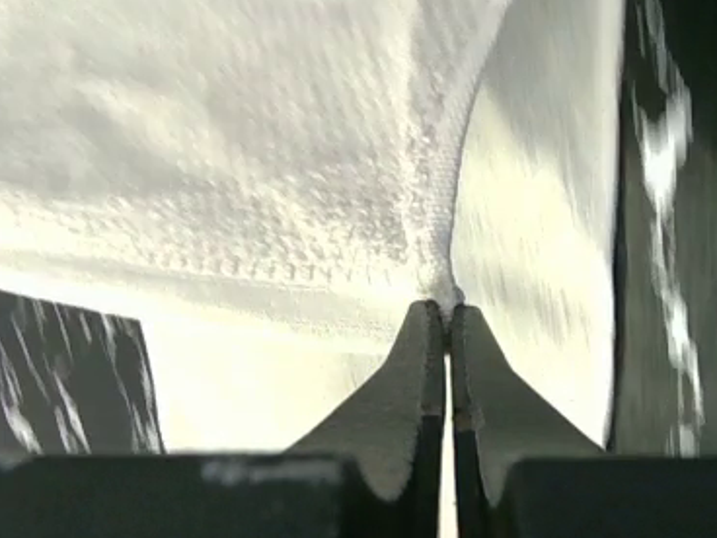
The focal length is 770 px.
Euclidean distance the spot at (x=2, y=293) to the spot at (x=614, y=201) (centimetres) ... 36.9
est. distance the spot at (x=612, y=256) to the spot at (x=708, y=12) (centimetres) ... 8.1
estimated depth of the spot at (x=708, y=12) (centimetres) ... 19.9
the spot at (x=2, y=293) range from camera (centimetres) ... 46.8
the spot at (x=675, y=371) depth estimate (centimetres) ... 24.1
